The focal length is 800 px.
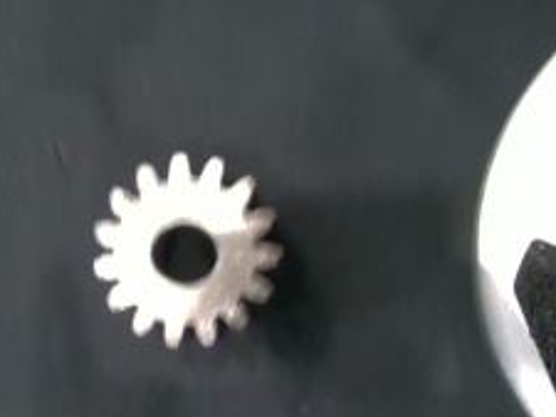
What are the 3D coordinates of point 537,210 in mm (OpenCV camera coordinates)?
(58, 1, 196)

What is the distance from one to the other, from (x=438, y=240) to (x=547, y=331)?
81 millimetres

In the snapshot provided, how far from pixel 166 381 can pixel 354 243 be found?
58mm

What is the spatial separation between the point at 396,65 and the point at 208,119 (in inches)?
1.83

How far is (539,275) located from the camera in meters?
0.124

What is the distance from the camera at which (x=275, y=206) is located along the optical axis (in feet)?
0.663

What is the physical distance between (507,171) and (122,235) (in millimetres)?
90

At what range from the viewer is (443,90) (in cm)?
20.3

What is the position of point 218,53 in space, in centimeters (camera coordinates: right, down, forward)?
(-1.5, -3.8, 20.2)

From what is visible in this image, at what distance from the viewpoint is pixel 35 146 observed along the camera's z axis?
201mm

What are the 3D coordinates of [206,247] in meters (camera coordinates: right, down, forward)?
(-0.017, 0.009, 0.190)

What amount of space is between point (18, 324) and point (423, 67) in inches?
4.69

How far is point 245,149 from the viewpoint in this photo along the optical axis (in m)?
0.202

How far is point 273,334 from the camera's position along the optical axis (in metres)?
0.201

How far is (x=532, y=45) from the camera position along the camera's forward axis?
0.669 ft

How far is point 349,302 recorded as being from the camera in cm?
20.2

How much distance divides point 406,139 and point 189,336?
0.072 meters

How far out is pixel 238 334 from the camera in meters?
0.201
